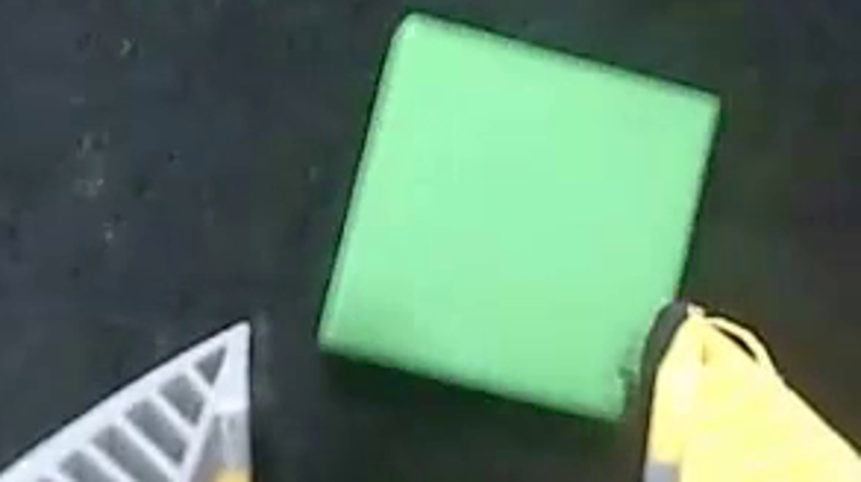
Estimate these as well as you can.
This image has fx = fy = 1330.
Am I right that the green square at 527,186 is wider than 7 centimeters?
a) Yes b) No
Answer:
b)
